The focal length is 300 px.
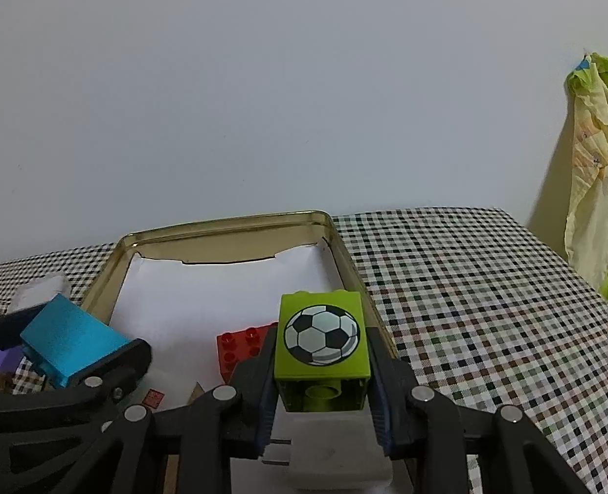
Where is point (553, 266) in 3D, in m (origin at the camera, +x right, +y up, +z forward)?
(0.290, -0.020, 0.261)

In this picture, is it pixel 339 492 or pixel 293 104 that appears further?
pixel 293 104

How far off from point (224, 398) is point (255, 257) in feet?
0.673

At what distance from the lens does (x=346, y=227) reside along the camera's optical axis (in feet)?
1.097

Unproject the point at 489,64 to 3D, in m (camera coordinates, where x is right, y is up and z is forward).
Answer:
(0.222, 0.226, 0.265)

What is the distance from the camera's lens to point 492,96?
0.949ft

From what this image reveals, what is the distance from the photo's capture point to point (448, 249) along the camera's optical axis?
11.50 inches

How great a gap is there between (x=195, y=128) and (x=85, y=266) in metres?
0.218

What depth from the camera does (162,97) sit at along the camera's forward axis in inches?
10.60

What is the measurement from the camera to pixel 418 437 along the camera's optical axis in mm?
62

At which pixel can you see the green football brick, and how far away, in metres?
(322, 344), 0.096 metres

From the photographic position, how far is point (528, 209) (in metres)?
0.394

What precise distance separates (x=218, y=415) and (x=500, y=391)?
0.176 meters

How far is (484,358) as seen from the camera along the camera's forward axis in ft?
0.567

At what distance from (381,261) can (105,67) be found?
0.364 meters

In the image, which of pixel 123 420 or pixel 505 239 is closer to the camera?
pixel 123 420

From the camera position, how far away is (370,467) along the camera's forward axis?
10.6 centimetres
